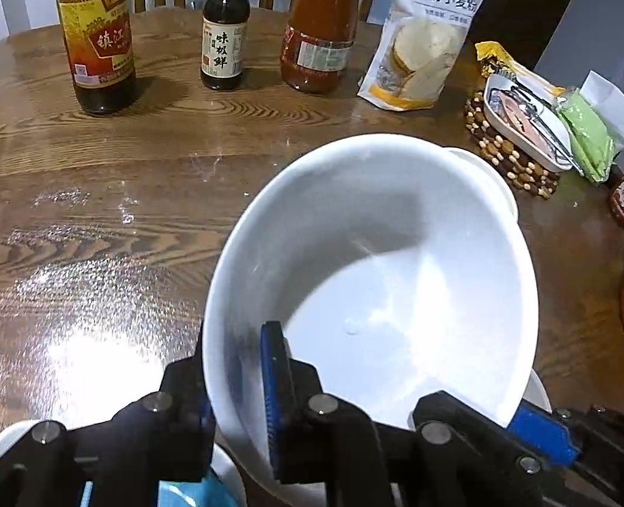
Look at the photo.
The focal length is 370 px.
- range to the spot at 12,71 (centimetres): 30.1
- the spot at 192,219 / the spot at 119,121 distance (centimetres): 13.8
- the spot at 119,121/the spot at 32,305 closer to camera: spot at 32,305
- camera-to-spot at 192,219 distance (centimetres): 25.9
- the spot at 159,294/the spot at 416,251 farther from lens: spot at 159,294
